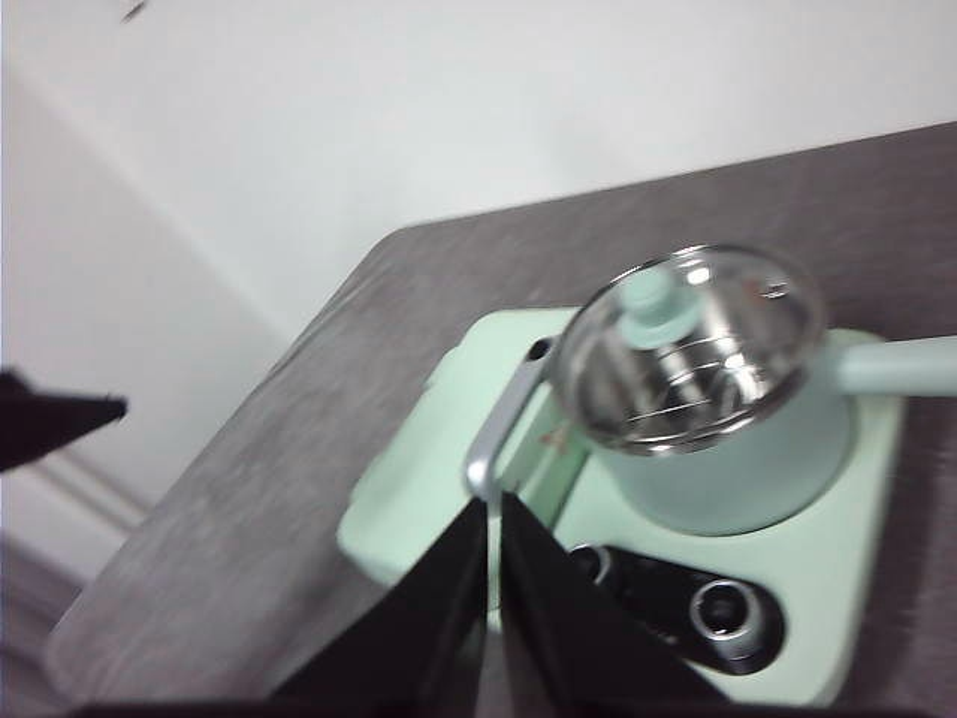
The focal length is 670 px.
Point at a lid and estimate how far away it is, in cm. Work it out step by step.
Pixel: (699, 340)
Edges: (567, 411), (812, 282)
Apparent size = sqrt((812 - 567)^2 + (411 - 282)^2) = 277 px
Physical size: about 15.2 cm
Depth = focal length * physical size / apparent size = 670 * 15.2 / 277 = 36.8 cm
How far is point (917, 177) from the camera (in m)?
0.590
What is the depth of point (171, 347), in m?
1.549
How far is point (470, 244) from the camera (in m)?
0.961
